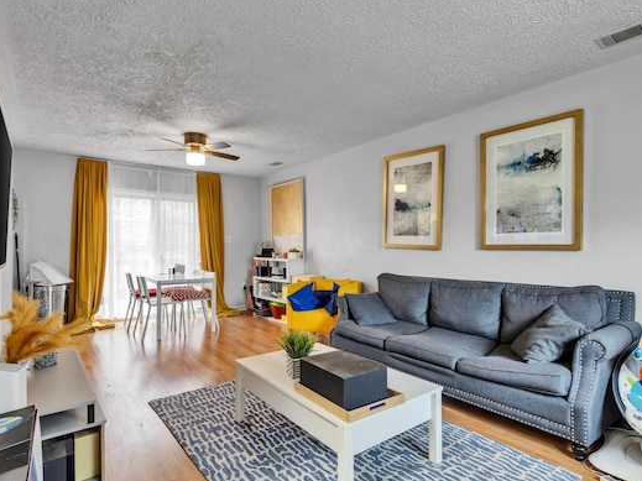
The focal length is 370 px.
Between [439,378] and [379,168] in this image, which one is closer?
[439,378]

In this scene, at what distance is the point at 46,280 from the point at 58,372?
317 centimetres

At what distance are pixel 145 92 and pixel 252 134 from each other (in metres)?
1.37

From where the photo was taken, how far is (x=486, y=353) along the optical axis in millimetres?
2681

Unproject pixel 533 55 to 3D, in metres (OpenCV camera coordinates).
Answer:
(1.44, -1.25, 2.50)

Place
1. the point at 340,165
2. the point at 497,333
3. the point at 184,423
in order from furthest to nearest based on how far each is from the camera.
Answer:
the point at 340,165
the point at 497,333
the point at 184,423

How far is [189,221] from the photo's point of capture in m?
6.17

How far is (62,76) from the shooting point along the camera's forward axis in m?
2.76

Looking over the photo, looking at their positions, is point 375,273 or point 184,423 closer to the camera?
point 184,423

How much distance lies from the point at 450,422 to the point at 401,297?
4.53 ft

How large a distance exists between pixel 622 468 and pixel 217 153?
14.3ft

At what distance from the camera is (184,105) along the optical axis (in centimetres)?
330

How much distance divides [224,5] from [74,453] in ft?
7.75

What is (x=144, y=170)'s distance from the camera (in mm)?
5735

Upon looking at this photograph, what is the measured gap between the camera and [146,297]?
15.7 ft

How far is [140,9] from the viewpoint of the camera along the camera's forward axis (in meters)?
2.00

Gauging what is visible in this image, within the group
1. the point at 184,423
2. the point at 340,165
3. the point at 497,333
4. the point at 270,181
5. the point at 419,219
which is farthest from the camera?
the point at 270,181

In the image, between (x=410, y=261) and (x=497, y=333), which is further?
(x=410, y=261)

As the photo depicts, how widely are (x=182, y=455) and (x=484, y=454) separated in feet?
5.72

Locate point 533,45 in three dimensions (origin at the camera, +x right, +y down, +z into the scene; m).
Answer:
(1.37, -1.25, 2.38)

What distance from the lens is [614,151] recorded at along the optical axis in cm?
263

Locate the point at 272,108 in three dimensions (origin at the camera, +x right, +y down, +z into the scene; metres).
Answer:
(-0.45, -1.23, 3.44)

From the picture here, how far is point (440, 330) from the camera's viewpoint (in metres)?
3.23
